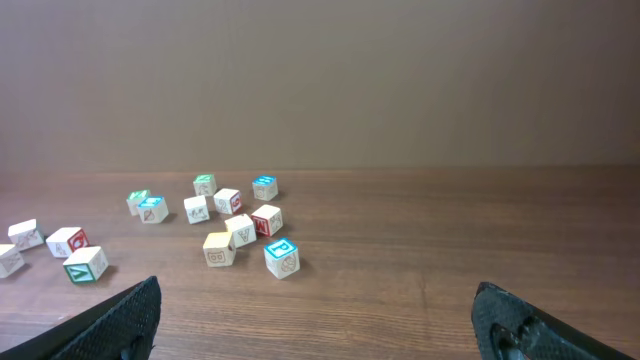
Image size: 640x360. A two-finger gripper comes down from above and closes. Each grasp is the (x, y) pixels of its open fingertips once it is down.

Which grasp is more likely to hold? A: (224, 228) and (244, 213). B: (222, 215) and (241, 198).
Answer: B

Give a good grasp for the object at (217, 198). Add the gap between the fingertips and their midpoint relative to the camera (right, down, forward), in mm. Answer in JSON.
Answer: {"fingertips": [[212, 204], [246, 208]], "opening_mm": 63, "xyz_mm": [-140, 43, 515]}

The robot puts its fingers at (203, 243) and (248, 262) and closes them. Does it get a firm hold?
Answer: Yes

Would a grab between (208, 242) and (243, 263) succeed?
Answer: Yes

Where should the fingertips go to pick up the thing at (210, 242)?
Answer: [[200, 251], [232, 266]]

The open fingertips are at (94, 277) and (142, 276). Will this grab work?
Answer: No

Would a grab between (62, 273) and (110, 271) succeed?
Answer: Yes

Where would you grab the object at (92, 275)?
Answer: [[72, 290], [109, 251]]

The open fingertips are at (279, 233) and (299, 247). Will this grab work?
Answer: No

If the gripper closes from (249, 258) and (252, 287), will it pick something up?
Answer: No

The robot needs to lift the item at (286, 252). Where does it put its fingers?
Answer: [[263, 275], [300, 254]]

